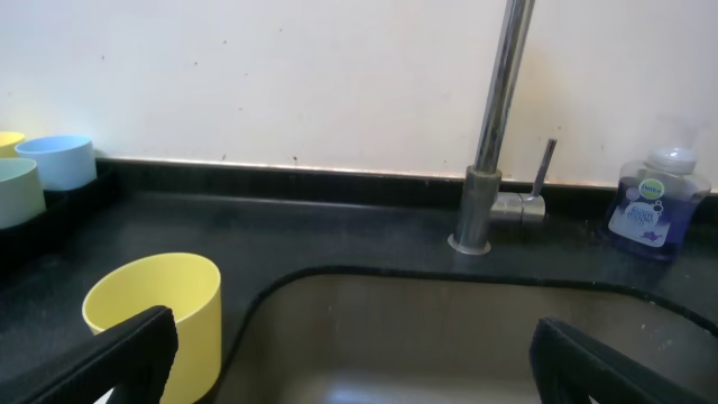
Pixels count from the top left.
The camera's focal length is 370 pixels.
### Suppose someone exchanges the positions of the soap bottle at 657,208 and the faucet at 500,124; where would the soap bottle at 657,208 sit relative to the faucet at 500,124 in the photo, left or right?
left

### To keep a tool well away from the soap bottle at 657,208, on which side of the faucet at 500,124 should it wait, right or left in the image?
left

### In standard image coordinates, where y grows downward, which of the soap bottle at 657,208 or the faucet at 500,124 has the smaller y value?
the faucet

